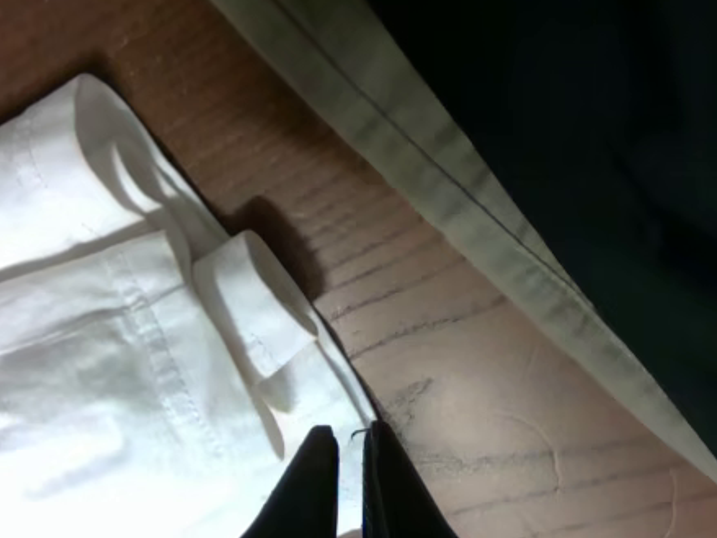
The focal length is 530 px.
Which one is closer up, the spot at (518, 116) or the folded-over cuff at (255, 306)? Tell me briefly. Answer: Pretty sure it's the spot at (518, 116).
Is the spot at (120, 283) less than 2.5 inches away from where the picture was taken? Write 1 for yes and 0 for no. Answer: 0
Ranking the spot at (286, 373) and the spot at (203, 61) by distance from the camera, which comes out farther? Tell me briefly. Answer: Farther: the spot at (286, 373)
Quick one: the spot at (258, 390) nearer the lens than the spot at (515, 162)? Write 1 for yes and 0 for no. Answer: 0
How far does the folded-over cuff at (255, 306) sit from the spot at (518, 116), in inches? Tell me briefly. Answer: 3.1 inches or so.
